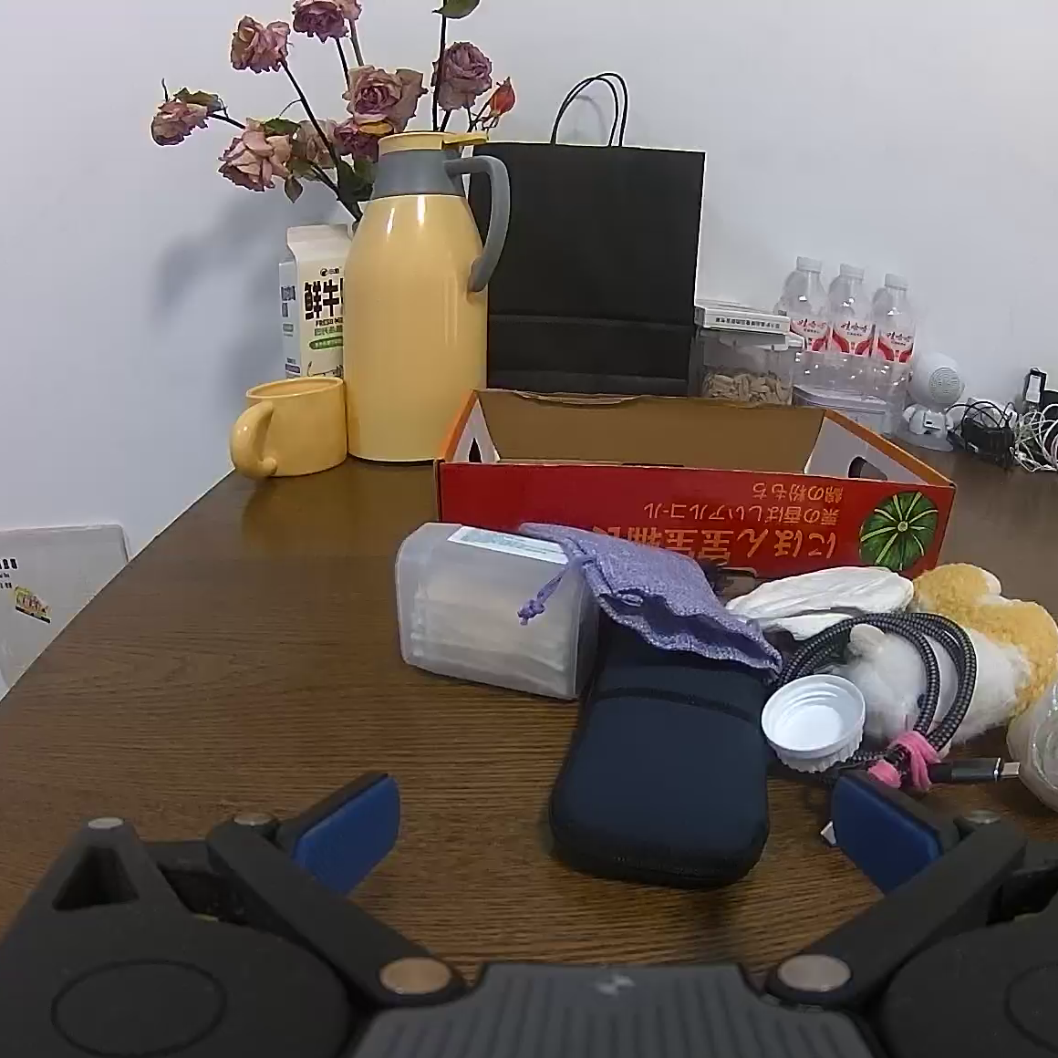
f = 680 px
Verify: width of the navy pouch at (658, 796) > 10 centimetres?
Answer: No.
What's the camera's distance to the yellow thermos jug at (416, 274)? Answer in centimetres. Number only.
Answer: 52.5
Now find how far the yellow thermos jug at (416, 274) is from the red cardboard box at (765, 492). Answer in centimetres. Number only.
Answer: 37.0
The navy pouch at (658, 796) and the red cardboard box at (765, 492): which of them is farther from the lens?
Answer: red cardboard box
